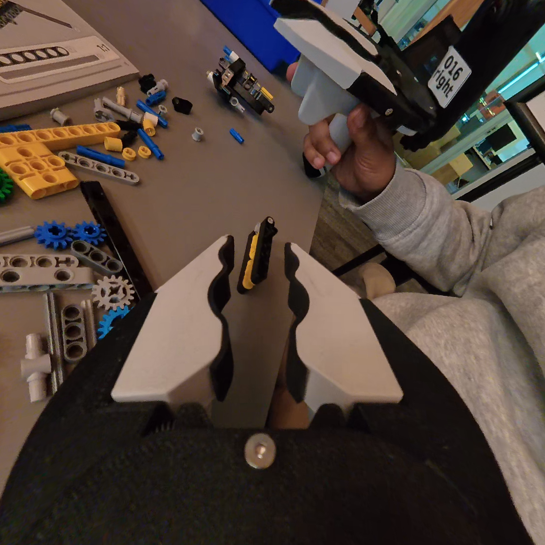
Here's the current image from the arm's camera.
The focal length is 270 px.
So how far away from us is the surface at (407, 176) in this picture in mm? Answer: 293mm, roughly.
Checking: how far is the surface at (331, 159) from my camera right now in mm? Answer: The depth is 274mm.
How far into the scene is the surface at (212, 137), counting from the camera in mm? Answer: The camera is 233mm from the surface at (212, 137).
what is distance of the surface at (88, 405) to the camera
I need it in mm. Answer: I'd estimate 60mm.
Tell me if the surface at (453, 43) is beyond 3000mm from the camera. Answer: No
